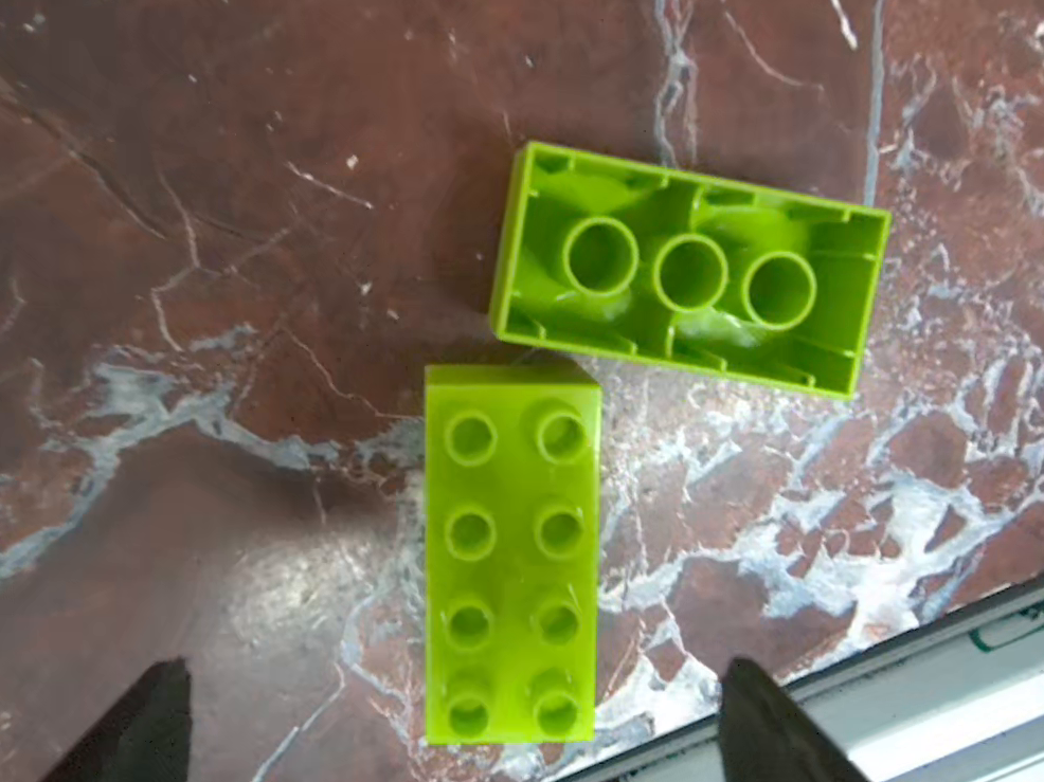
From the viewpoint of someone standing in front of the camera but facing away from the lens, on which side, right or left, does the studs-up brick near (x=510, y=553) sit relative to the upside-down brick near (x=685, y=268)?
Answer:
left
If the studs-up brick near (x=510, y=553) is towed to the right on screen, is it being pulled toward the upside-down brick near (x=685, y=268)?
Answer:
yes
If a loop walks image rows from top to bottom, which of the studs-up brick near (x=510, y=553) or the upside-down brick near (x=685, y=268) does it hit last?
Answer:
the studs-up brick
